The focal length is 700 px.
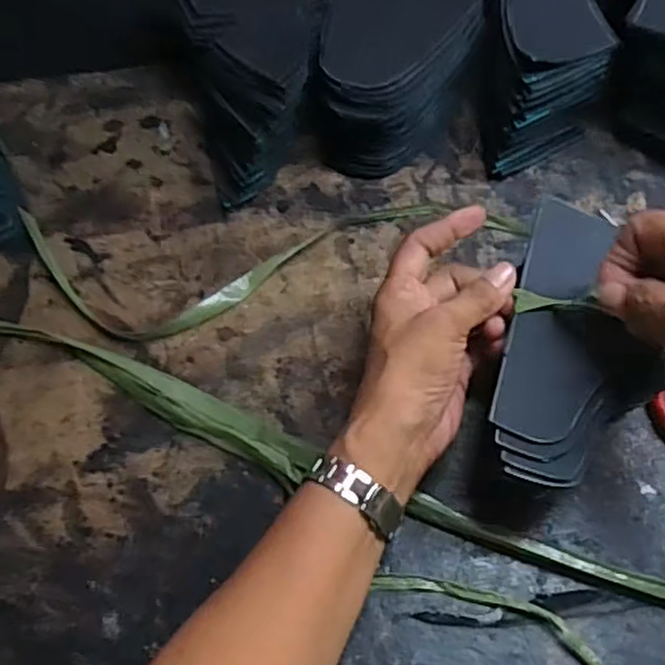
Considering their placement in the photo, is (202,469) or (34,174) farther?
(34,174)

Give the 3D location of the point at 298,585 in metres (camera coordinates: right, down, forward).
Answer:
(-0.014, 0.111, 0.302)

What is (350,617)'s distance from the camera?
317 millimetres

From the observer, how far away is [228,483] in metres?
0.42

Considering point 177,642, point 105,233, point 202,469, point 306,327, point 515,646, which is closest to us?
point 177,642

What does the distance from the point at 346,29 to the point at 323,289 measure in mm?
180

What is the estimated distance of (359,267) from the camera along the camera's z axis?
19.19 inches

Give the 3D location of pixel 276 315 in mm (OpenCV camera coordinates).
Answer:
(-36, -11, 473)

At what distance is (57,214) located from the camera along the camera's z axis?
1.762 feet

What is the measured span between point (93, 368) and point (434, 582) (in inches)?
10.00

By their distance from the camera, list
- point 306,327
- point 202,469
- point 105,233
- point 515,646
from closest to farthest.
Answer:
point 515,646, point 202,469, point 306,327, point 105,233

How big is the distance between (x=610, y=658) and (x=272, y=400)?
24.4cm

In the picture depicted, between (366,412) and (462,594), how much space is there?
0.390 feet

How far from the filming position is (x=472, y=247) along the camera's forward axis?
48.3 cm

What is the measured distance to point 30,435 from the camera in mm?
450

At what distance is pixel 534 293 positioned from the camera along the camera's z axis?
366 millimetres

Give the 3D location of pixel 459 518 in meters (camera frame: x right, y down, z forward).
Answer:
(0.072, 0.105, 0.382)

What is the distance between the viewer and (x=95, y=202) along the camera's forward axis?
0.54 metres

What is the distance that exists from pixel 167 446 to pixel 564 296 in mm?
250

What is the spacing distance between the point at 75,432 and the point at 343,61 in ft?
0.97

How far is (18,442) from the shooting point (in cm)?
44.7

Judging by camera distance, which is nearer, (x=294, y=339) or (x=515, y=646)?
(x=515, y=646)

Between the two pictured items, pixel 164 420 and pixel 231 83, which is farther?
pixel 231 83
